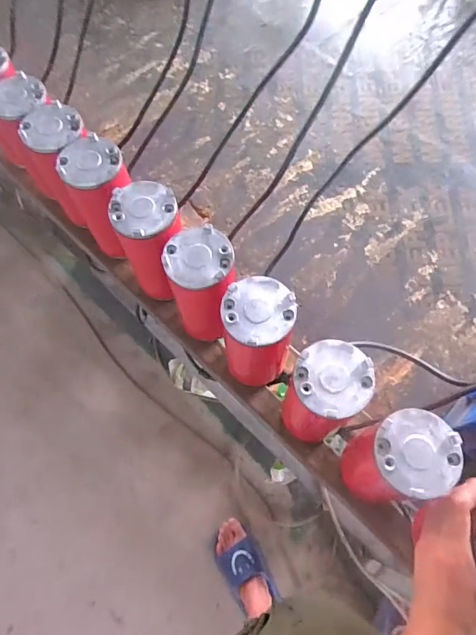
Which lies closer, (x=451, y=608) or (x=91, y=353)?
(x=451, y=608)

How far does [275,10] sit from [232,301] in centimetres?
73.4

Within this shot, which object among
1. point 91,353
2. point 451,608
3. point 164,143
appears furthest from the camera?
point 91,353

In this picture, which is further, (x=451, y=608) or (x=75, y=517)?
(x=75, y=517)

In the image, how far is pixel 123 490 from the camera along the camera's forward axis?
4.275 ft

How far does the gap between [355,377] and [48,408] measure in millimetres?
1134

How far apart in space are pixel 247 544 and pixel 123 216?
1.047 m

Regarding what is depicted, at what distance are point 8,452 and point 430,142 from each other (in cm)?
132.4

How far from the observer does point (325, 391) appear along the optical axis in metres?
0.409

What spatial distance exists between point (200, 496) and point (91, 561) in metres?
0.348

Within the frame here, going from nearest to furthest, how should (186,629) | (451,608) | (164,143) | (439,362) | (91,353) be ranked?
1. (451,608)
2. (439,362)
3. (164,143)
4. (186,629)
5. (91,353)

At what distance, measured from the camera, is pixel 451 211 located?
0.683 meters

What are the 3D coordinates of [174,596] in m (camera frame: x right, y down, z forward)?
(-0.177, 0.782, 1.230)

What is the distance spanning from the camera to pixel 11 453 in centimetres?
127.3

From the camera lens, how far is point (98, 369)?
4.532 ft

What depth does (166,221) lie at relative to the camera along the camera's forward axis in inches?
19.29

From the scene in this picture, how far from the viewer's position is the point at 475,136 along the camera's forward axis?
73.5 cm

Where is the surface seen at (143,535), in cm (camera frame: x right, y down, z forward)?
(-27.6, 63.5, 127.6)

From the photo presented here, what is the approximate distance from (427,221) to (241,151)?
12.70 inches

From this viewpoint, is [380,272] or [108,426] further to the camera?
[108,426]

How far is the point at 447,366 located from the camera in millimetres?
588

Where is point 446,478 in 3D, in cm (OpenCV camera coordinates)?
(18.0, 13.9, 37.9)

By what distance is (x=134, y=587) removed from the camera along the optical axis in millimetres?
1228
